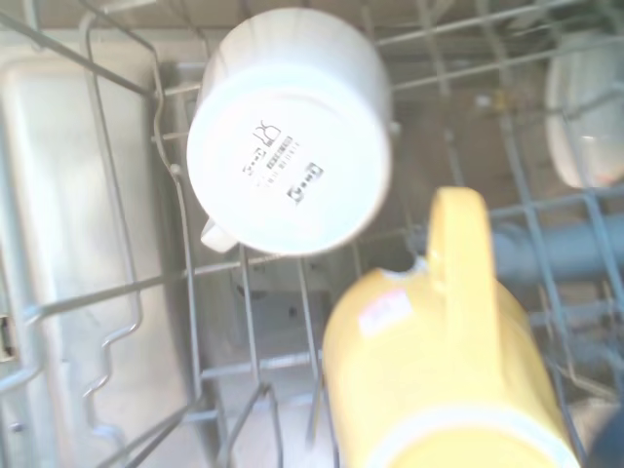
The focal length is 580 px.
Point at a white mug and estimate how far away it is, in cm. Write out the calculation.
Pixel: (289, 127)
Edges: (189, 130), (389, 133)
Span in pixels = √((389 - 189)² + (133 - 130)²) = 200 px
Real span ≈ 8.1 cm
Distance from the camera = focal length × real span / span in pixels = 580 × 8.1 / 200 = 23.5 cm
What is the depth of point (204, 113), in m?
0.23
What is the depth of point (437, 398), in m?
0.20
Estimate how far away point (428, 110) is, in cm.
44.9
